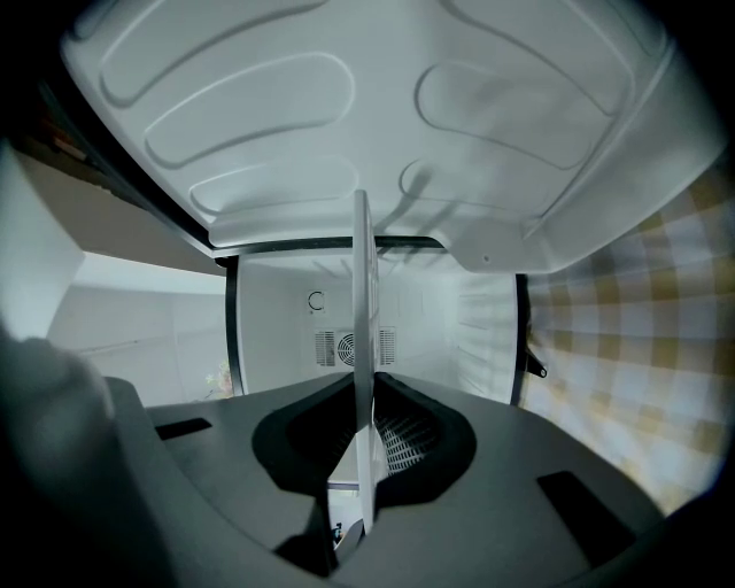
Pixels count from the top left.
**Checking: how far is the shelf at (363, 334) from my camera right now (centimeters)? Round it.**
The depth of the shelf at (363, 334) is 10 centimeters.

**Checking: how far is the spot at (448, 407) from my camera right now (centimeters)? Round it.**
The depth of the spot at (448, 407) is 6 centimeters.

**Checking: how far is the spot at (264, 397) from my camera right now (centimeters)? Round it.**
The depth of the spot at (264, 397) is 6 centimeters.

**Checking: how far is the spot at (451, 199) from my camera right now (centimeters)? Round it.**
The depth of the spot at (451, 199) is 12 centimeters.

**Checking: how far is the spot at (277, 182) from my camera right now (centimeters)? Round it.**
The depth of the spot at (277, 182) is 10 centimeters.

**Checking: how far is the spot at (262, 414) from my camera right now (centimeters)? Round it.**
The depth of the spot at (262, 414) is 5 centimeters.

